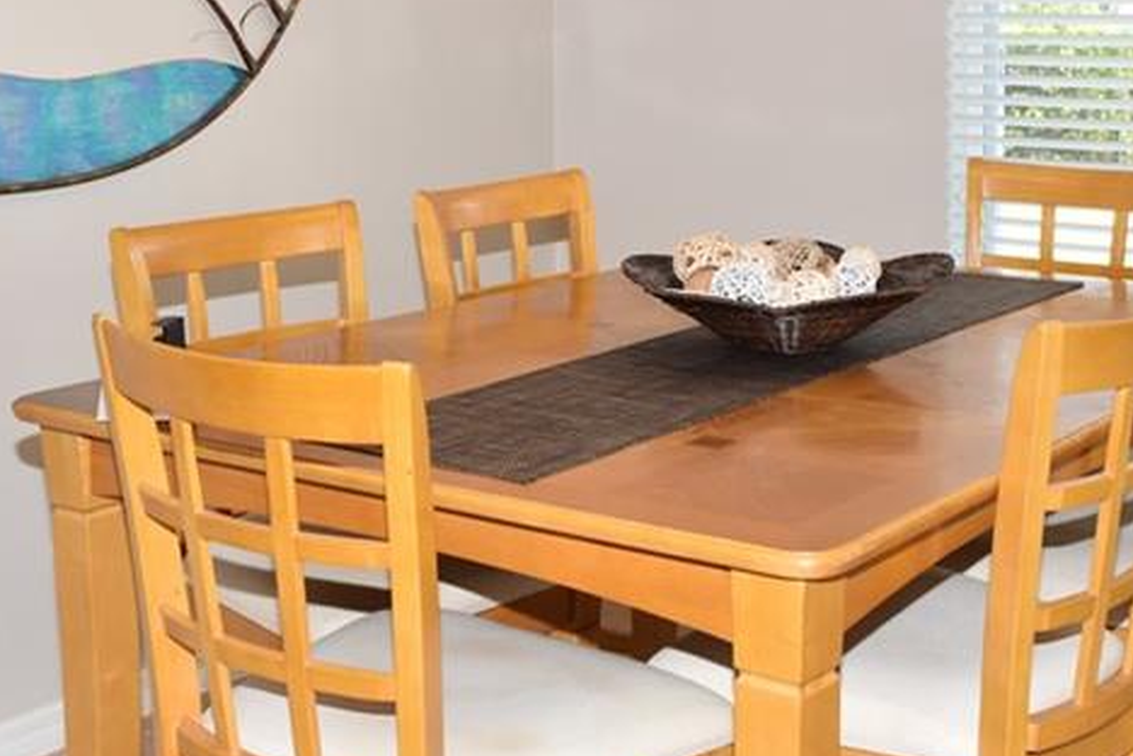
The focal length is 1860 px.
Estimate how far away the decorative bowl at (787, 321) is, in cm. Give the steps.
Endpoints: (621, 270), (954, 270)
True size ≈ 46.2 cm
Size in the image = 954 - 621 = 333 px
Depth = focal length · true size / size in the image = 1860 · 46.2 / 333 = 258.1 cm
